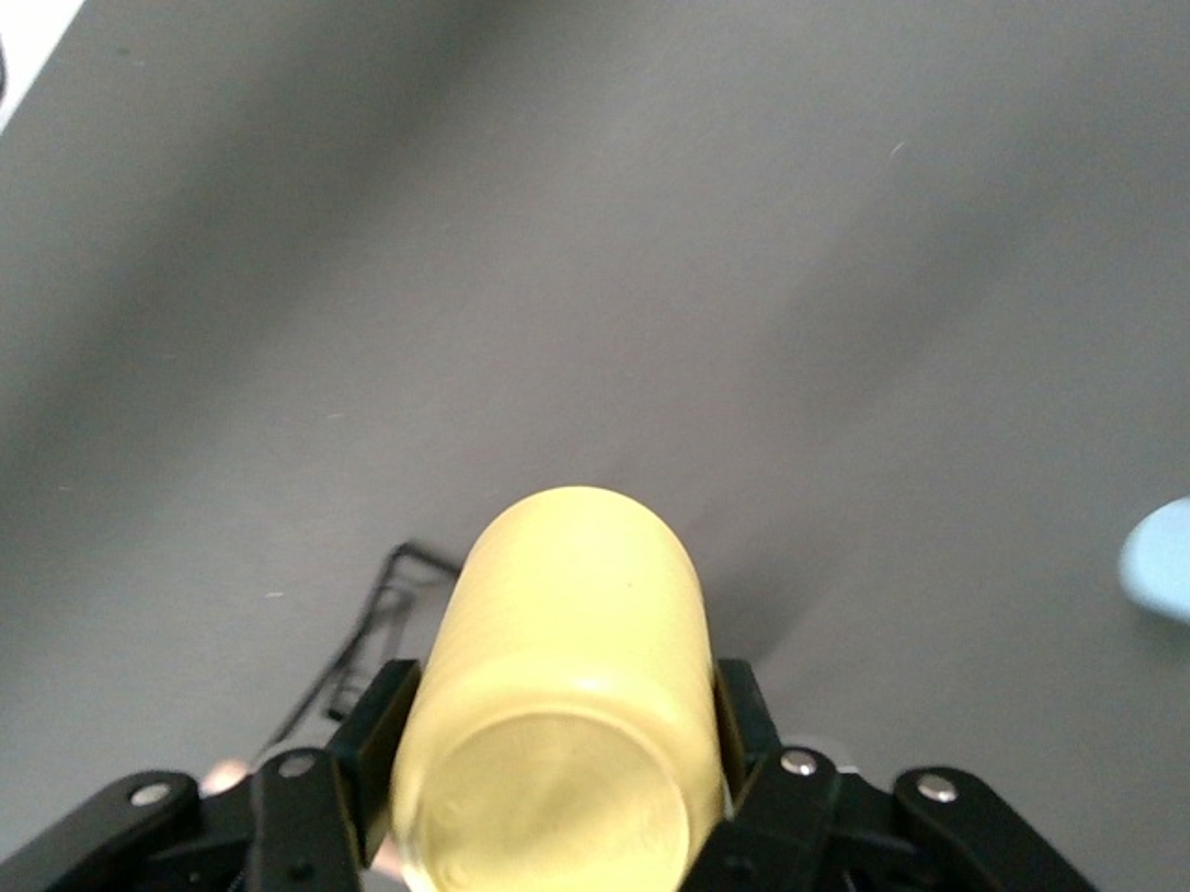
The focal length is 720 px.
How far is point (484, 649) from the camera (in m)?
0.131
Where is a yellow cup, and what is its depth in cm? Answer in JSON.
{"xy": [560, 766], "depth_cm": 12.0}
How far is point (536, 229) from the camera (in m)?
0.440
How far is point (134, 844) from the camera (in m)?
0.095
